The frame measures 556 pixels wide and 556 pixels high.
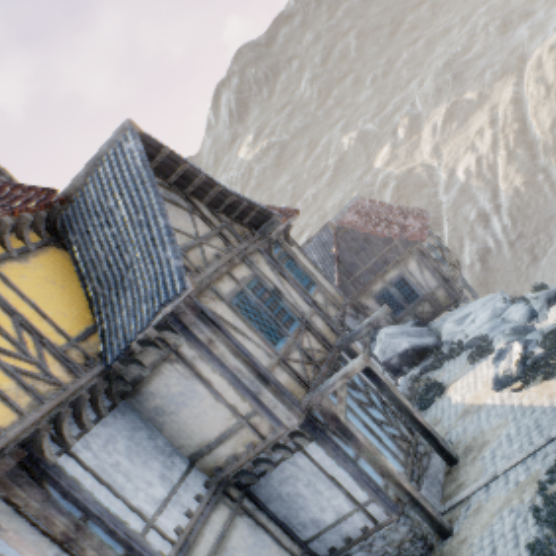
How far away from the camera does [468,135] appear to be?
215 ft

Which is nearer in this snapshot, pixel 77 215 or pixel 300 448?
pixel 300 448

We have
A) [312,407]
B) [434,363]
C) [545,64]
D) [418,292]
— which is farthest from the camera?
[545,64]

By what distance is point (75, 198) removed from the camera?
13.7 m

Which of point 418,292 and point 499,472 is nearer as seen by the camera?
point 499,472

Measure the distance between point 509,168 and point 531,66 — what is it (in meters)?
13.9

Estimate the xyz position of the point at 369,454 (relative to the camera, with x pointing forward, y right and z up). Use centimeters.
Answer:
(1191, 179, -345)

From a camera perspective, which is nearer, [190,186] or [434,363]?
[190,186]

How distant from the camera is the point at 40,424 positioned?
32.8ft

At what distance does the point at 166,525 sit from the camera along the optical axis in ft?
35.9

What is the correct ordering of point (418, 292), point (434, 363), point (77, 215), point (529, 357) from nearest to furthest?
point (77, 215)
point (529, 357)
point (434, 363)
point (418, 292)

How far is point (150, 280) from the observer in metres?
11.6

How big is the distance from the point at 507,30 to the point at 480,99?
51.3 feet

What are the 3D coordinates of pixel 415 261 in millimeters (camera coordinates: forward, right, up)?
(26524, 5900, 689)

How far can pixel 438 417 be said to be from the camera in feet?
57.7

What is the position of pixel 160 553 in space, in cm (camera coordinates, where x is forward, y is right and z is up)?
(1040, -183, -447)

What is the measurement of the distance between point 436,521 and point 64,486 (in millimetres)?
6764

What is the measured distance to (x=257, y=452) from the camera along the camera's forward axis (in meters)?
11.9

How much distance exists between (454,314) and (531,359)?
9.50 m

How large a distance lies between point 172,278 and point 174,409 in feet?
8.69

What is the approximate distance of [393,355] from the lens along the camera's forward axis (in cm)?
2298

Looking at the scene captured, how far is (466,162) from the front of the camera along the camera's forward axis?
6150 cm

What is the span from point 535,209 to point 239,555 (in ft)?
147
